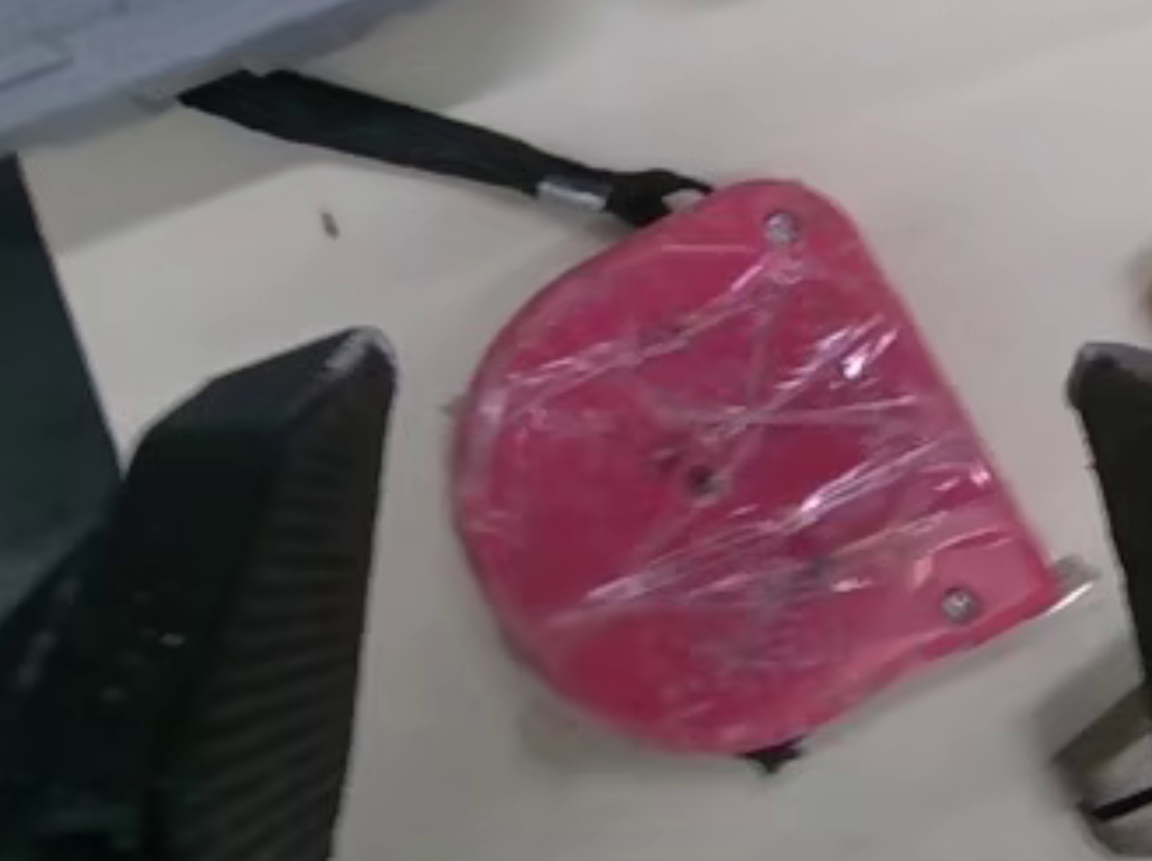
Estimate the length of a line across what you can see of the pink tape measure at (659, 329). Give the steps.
Physical span ≈ 5.1 cm
Edges: (450, 451), (850, 220)
Span in pixels = √((850 − 450)² + (451 − 220)²) = 462 px
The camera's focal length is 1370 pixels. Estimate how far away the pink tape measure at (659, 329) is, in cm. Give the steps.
Depth = focal length × physical span ÷ span in pixels = 1370 × 5.1 ÷ 462 = 15.1 cm
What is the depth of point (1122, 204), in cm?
16.8
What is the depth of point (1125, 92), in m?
0.169
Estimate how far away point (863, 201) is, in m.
0.166
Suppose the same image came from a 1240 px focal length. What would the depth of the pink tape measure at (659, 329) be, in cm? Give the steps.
Depth = focal length × physical span ÷ span in pixels = 1240 × 5.1 ÷ 462 = 13.7 cm
